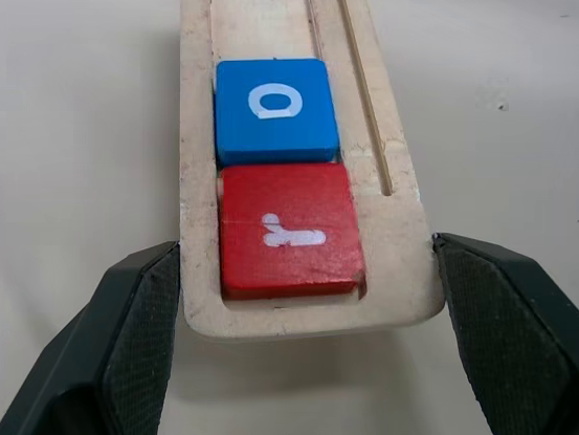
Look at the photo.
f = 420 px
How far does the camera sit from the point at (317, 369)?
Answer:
109 mm.
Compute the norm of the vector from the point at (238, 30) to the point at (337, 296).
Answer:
93 mm.
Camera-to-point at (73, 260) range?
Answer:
127 mm.
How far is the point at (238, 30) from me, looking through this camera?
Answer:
134 mm.
